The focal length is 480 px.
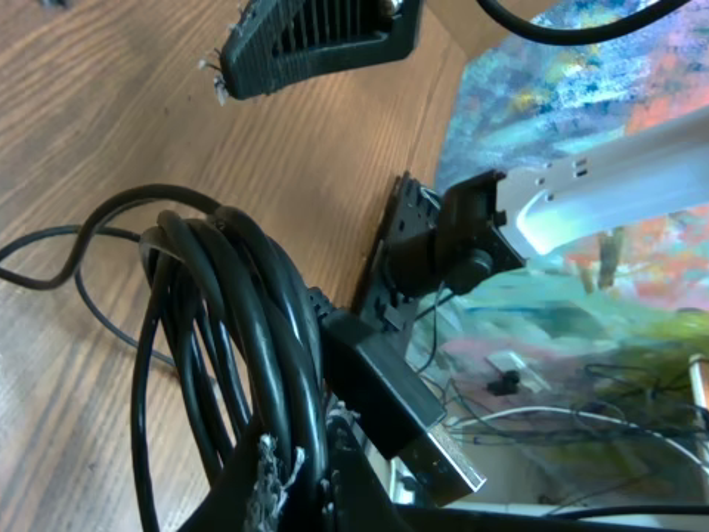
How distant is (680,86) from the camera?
0.859 m

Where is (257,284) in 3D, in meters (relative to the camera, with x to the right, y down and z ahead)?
(-0.019, 0.004, 0.092)

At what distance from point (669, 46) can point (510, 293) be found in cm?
72.6

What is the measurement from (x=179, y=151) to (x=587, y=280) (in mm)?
1158

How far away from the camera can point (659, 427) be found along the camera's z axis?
4.258 ft

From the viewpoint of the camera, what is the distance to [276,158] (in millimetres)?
491

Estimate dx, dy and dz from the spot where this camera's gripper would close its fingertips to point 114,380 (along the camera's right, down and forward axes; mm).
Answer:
(-158, 46, 227)

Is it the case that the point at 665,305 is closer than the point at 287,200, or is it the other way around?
the point at 287,200

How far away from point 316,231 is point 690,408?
1228 mm

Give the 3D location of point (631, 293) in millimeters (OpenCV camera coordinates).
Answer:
(698, 69, 1279)

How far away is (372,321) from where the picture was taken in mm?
483

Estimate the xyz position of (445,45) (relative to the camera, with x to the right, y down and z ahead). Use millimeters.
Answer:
(155, -383, 846)

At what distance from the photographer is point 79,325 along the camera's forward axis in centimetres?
31.5

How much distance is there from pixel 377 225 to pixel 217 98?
8.98 inches

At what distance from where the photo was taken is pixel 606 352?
146.9 cm

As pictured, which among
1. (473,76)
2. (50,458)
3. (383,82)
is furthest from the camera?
(473,76)

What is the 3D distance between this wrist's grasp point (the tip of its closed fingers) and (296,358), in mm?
20

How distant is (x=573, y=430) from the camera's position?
1.570 meters

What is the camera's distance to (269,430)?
7.9 centimetres

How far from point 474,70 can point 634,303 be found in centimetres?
77.4

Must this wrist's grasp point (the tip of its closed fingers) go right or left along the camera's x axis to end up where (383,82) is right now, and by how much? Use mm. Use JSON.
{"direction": "right", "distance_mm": 48}

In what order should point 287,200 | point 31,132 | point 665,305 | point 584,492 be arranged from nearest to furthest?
point 31,132 < point 287,200 < point 665,305 < point 584,492

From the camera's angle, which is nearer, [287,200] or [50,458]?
[50,458]

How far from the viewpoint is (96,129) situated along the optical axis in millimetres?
365

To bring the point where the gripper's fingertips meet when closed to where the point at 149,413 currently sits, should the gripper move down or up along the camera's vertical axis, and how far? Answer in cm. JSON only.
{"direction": "down", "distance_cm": 7.2}

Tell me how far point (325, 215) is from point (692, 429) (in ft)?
3.898
